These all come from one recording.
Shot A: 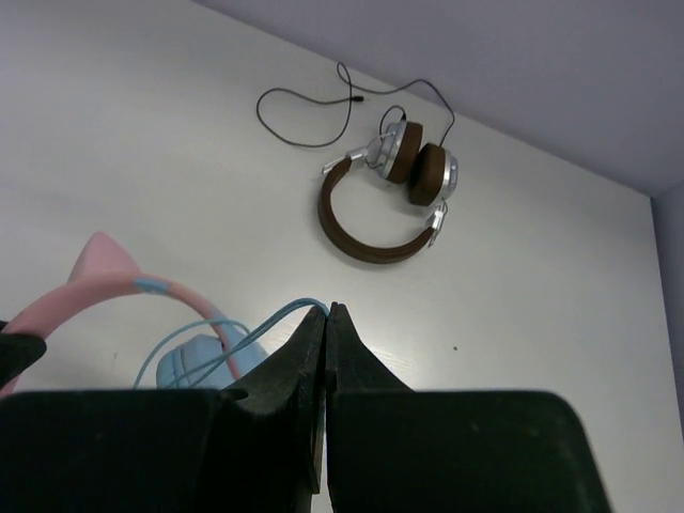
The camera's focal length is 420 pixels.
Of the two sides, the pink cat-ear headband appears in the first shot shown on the left.
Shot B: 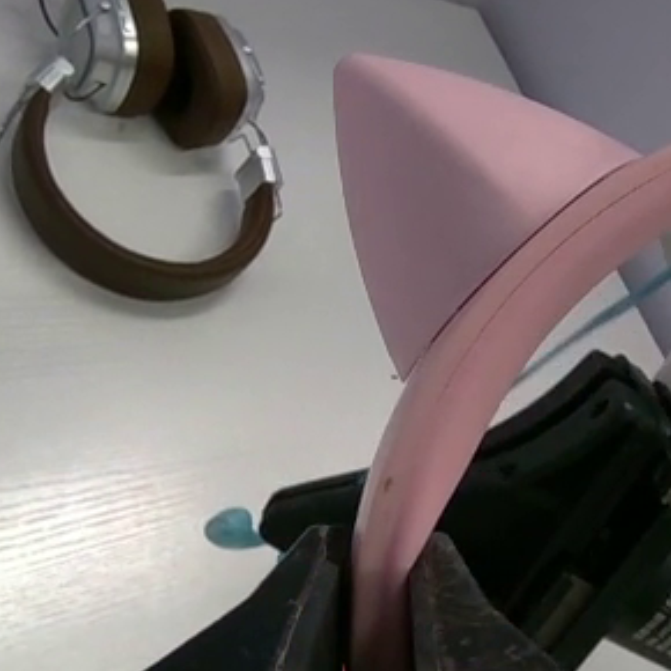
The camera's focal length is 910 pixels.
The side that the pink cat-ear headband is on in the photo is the right.
